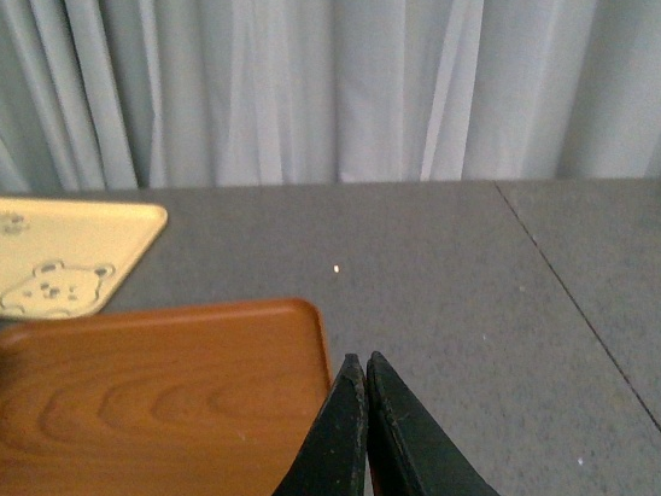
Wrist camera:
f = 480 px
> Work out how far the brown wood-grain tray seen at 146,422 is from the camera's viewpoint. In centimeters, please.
36.3 cm.
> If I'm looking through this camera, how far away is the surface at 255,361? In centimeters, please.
41.4 cm.
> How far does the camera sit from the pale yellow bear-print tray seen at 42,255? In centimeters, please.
55.7 cm.
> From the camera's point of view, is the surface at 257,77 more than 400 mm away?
Yes.
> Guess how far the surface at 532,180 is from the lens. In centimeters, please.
71.7 cm.
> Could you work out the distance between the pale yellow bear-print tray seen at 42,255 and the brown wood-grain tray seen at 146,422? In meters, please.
0.303 m.
